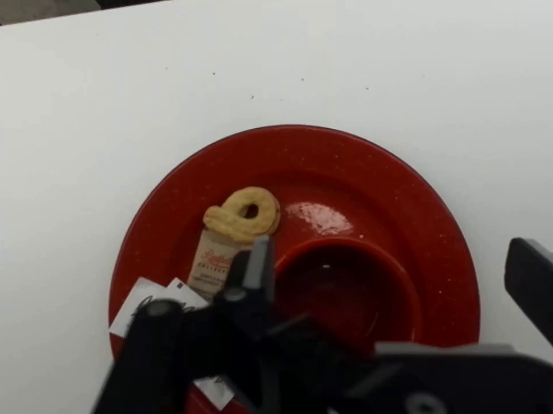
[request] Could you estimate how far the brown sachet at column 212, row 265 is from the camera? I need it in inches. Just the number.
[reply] 12.4
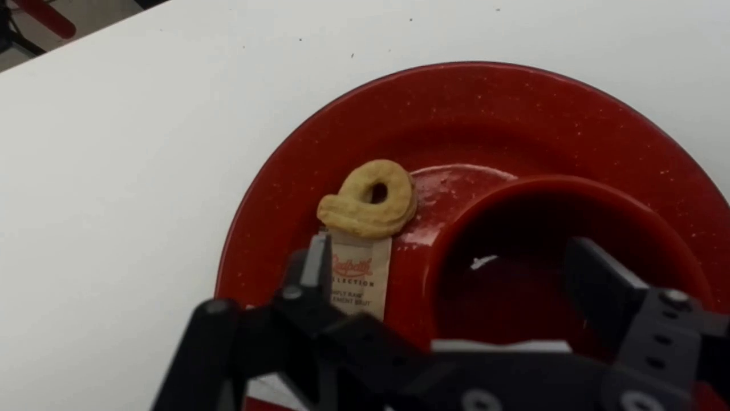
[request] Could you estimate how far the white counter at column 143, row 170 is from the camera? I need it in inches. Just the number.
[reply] 10.7
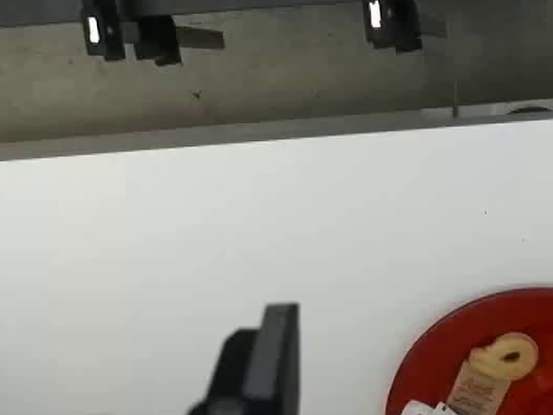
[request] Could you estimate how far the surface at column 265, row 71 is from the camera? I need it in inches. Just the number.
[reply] 61.9
